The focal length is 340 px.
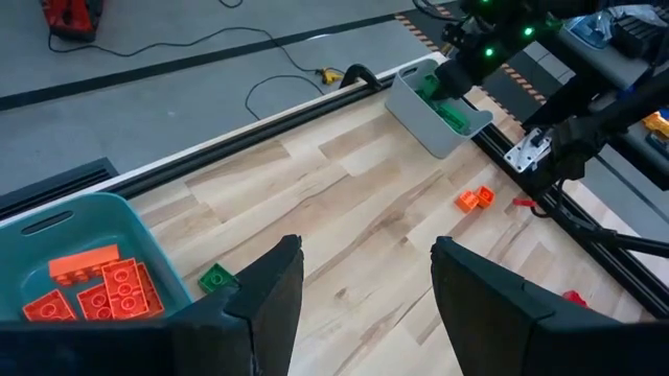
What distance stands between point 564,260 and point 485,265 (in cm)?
71.3

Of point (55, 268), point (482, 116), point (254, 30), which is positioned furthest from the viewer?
point (254, 30)

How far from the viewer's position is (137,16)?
179.2 centimetres

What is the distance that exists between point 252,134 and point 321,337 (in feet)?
1.099

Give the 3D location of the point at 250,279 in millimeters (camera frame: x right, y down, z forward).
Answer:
(-19, 19, 74)

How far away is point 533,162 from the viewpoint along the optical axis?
0.735 meters

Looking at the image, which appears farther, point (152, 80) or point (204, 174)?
point (152, 80)

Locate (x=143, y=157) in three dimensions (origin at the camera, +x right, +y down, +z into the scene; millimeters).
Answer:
(-802, -141, 1393)

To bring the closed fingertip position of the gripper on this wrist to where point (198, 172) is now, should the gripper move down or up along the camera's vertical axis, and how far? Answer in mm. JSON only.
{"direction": "up", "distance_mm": 47}

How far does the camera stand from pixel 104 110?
144.7 cm

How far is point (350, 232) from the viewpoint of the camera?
54.0cm

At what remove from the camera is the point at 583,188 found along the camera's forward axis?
779mm

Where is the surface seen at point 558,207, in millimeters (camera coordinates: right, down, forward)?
(457, 33, 694)

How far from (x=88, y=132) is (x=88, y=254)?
1281mm

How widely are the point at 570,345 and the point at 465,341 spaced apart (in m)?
0.035

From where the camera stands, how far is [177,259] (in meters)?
0.438

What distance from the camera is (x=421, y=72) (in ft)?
2.464

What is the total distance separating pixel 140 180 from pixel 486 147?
67.0cm

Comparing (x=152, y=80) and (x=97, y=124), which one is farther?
(x=152, y=80)

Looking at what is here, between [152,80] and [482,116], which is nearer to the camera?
[482,116]

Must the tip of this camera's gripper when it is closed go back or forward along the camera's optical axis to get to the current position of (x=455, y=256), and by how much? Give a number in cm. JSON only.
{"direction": "back", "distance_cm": 2.1}

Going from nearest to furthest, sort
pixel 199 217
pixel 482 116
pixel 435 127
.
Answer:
1. pixel 199 217
2. pixel 435 127
3. pixel 482 116

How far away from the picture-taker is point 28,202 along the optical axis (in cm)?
67.7

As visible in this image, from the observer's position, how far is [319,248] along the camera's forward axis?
50.9 cm

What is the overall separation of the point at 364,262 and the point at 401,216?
11.8 centimetres

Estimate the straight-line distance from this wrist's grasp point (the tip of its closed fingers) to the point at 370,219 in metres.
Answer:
0.458

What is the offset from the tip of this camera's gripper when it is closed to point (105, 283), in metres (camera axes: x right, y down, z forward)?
(-0.262, 0.081, 0.253)
